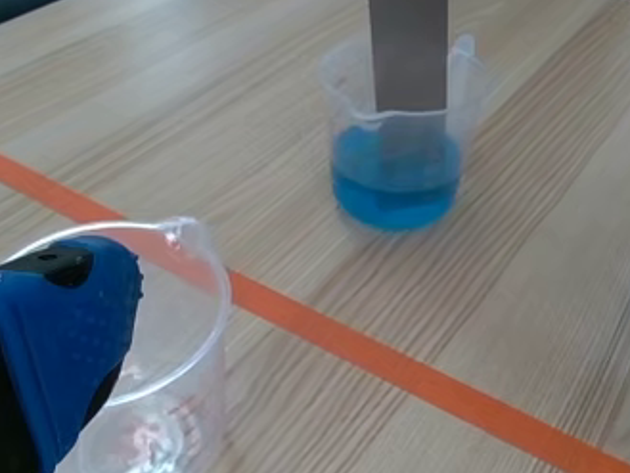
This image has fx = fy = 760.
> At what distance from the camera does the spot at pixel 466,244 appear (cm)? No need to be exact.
The spot at pixel 466,244 sits 44cm from the camera.
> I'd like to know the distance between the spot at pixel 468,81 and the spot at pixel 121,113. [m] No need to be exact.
The spot at pixel 468,81 and the spot at pixel 121,113 sit about 0.25m from each other.
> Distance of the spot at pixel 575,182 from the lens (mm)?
The spot at pixel 575,182 sits 486mm from the camera.
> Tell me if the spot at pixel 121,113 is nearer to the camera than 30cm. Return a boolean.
False
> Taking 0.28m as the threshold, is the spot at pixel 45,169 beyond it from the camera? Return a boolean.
True
